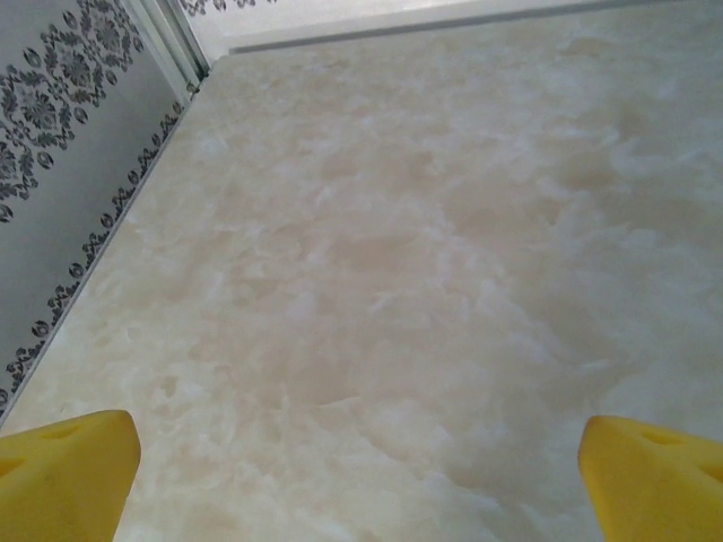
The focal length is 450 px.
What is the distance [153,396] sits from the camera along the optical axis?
266mm

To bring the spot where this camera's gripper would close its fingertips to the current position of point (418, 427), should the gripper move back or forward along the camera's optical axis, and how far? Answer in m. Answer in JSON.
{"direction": "forward", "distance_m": 0.128}

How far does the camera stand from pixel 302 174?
0.350 m

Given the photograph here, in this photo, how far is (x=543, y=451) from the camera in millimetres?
203

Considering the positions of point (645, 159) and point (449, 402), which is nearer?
point (449, 402)

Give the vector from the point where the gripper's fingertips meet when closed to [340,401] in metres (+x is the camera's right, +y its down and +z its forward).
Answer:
(-0.008, 0.034, 0.145)

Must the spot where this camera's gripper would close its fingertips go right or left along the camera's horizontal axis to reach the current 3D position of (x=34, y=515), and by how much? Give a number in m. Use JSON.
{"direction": "left", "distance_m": 0.050}

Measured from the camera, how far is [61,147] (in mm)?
383

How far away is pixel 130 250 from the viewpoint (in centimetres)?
34.4

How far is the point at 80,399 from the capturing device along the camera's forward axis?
0.276 m

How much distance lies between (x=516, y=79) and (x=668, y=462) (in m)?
0.353

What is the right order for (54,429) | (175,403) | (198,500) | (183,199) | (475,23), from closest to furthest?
1. (54,429)
2. (198,500)
3. (175,403)
4. (183,199)
5. (475,23)

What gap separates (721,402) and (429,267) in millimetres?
154

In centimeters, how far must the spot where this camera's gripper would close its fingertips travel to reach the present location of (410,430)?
13.8

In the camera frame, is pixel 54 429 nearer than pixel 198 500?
Yes

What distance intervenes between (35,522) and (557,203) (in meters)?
0.289

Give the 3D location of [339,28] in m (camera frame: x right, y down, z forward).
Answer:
(-0.015, -0.260, 0.467)

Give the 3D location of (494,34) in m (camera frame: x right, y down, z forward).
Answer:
(0.128, -0.219, 0.401)

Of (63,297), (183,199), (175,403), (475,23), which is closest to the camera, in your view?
(175,403)

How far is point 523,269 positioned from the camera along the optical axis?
259 millimetres

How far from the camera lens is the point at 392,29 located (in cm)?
45.2

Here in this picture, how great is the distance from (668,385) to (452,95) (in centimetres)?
26.3

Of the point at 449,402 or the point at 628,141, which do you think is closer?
the point at 449,402

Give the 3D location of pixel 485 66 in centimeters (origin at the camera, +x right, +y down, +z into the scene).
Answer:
(11.2, -17.8, 37.7)

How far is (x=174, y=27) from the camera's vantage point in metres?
0.481

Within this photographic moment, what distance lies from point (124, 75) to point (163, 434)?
37.9 cm

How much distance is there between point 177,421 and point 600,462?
0.747 feet
